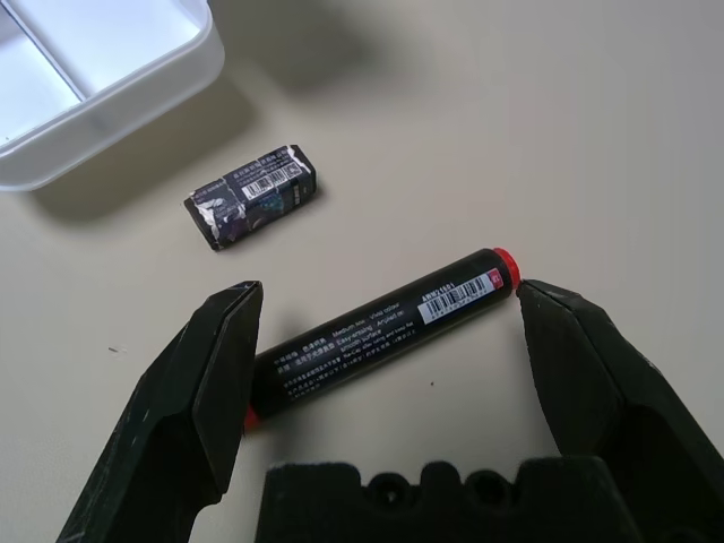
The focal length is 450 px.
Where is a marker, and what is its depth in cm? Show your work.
Location: (379, 332)
Endpoints: (361, 307), (387, 358)
Size in pixels = sqrt((387 - 361)^2 + (358 - 307)^2) = 57 px
True size ≈ 1.7 cm
Distance from the camera = focal length * true size / size in pixels = 450 * 1.7 / 57 = 13.4 cm
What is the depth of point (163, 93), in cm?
13.8
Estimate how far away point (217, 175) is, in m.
0.156
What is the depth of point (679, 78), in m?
0.189
